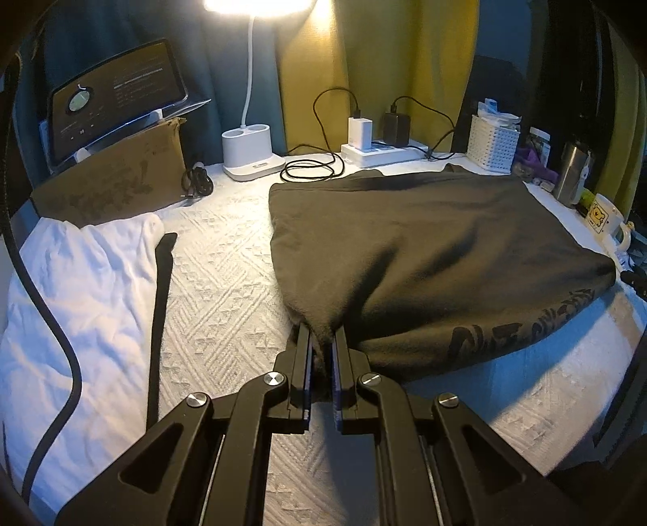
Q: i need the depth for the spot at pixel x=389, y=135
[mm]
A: It's about 441 mm away.
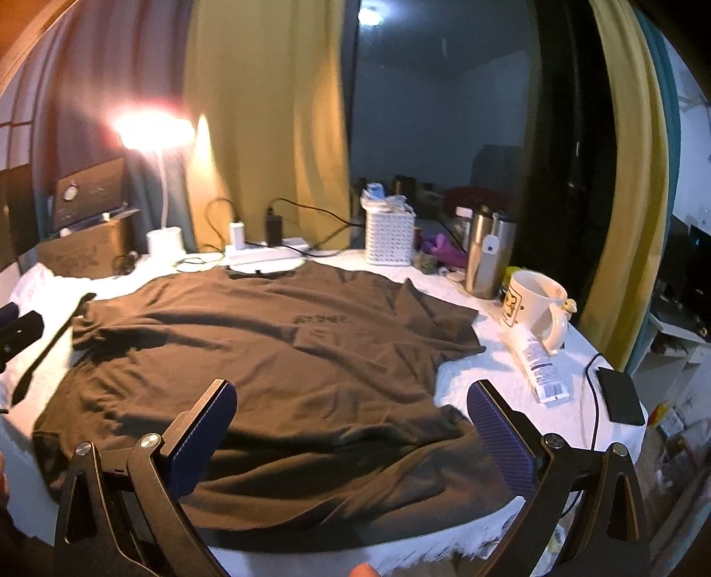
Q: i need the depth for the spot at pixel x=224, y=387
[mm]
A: It's about 93 mm away.
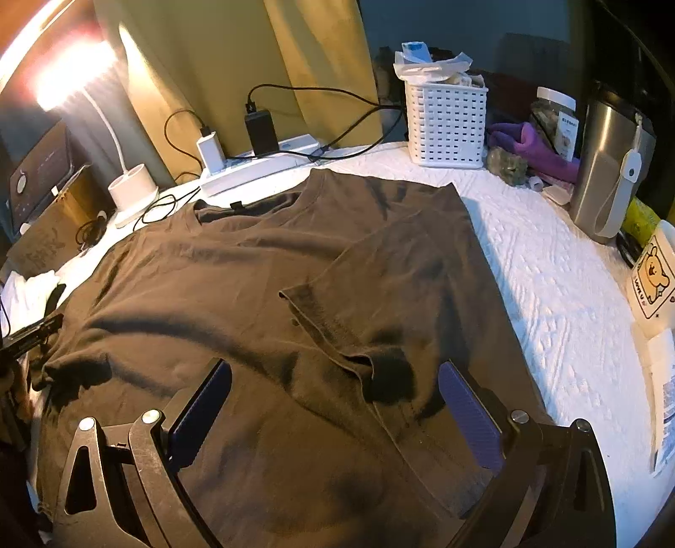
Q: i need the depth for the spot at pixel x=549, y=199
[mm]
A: It's about 224 mm away.
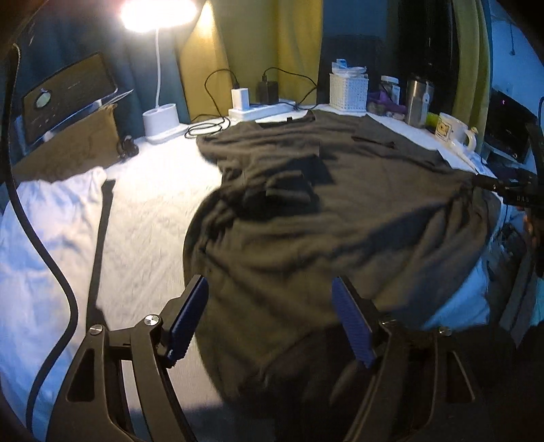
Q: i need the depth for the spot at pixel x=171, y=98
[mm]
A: It's about 425 mm away.
